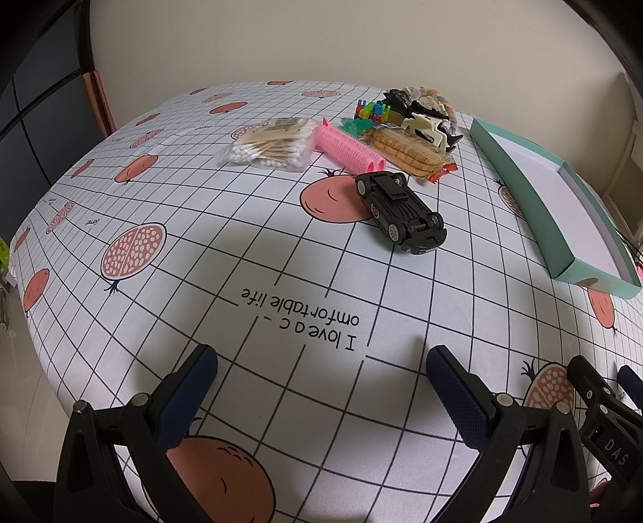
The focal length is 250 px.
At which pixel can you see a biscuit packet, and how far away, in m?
(408, 151), 0.196 m

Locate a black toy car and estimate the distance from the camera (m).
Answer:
(402, 211), 0.136 m

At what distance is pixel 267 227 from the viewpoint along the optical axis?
164mm

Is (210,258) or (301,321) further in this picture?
(210,258)

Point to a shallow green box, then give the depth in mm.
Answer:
[523,189], 178 mm

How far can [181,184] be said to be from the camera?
0.668 ft

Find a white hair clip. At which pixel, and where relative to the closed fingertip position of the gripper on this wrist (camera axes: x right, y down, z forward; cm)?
(426, 127), offset (11.0, -18.9, 7.3)

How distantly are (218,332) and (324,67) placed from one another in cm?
63.9

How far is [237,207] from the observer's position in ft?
0.582

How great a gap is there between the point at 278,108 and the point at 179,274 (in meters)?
0.327

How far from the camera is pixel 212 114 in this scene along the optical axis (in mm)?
341

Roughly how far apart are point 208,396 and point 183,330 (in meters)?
0.041

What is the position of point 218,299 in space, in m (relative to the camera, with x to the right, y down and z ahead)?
(-0.058, 0.013, 0.133)

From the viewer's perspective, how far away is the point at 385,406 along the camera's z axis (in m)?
0.100

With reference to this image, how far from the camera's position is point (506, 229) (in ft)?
0.553

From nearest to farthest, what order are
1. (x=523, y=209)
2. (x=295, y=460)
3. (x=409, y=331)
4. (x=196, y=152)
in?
(x=295, y=460)
(x=409, y=331)
(x=523, y=209)
(x=196, y=152)

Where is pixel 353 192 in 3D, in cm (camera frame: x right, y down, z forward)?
(2.6, -6.7, 18.6)

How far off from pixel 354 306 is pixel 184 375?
90mm

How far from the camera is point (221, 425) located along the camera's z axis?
9.4 centimetres

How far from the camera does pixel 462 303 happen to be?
0.130 m

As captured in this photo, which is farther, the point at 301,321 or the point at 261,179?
the point at 261,179

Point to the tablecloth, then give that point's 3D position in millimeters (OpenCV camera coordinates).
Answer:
(193, 193), at (-114, -75, 192)
